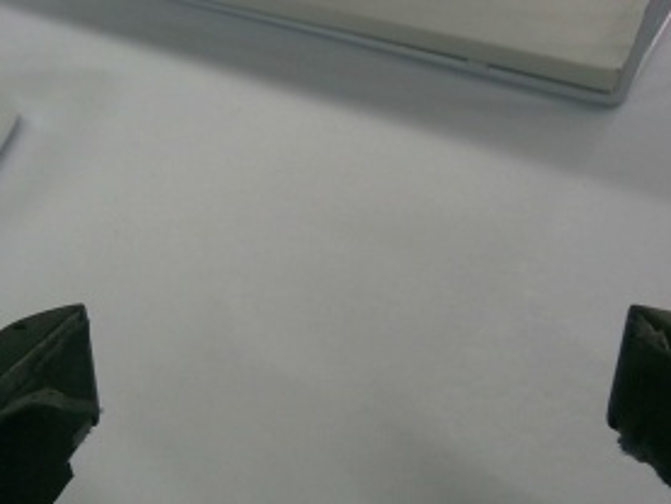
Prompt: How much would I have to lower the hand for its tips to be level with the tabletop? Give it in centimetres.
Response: about 5.0 cm

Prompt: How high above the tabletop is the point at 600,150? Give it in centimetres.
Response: about 0.0 cm

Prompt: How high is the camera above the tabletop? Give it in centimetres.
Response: about 14.7 cm

